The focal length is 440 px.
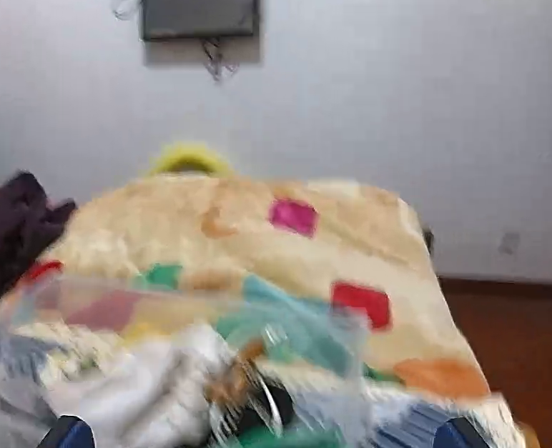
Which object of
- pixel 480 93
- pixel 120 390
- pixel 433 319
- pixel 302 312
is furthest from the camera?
pixel 480 93

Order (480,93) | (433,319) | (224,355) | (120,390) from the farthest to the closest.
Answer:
(480,93) > (433,319) > (224,355) > (120,390)

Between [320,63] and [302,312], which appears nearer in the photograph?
[302,312]

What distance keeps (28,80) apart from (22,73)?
42 millimetres

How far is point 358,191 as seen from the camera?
88.6 centimetres

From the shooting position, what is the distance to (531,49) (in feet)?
4.523

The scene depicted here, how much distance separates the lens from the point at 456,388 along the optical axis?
0.434 m

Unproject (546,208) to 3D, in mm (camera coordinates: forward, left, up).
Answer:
(1596, -1120, 111)

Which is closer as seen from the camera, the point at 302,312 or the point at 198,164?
the point at 302,312

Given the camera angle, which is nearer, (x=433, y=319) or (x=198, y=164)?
(x=433, y=319)

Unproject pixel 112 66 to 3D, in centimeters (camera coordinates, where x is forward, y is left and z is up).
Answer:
(145.3, 57.3, 59.2)

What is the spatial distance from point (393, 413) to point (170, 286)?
1.327 ft

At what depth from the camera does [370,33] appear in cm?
140.5

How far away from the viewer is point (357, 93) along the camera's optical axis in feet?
4.859

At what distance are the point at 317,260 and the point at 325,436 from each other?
50.1 cm

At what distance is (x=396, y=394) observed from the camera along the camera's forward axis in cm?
31.5

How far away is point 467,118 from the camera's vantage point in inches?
58.70

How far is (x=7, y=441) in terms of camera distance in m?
0.177

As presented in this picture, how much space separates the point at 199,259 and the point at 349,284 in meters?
0.227

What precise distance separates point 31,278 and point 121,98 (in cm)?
100.2

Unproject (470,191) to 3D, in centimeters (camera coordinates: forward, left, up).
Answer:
(158.9, -74.5, 15.0)

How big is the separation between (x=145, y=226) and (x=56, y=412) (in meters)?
0.599

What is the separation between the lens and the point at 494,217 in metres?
1.622
